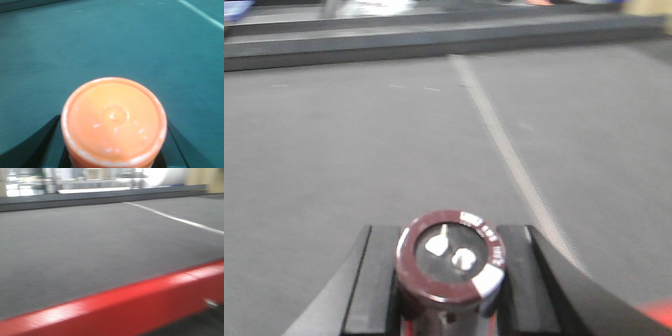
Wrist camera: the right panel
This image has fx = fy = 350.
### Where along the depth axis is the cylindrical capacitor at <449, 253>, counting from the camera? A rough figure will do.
roughly 10 centimeters

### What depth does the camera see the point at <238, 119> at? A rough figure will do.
roughly 77 centimeters

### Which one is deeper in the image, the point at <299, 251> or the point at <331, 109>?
the point at <331, 109>

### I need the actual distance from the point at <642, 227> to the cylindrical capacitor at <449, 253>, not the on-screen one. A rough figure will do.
roughly 55 centimeters

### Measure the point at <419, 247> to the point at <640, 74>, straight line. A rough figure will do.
roughly 104 centimeters

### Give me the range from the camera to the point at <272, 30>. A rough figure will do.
roughly 99 centimeters

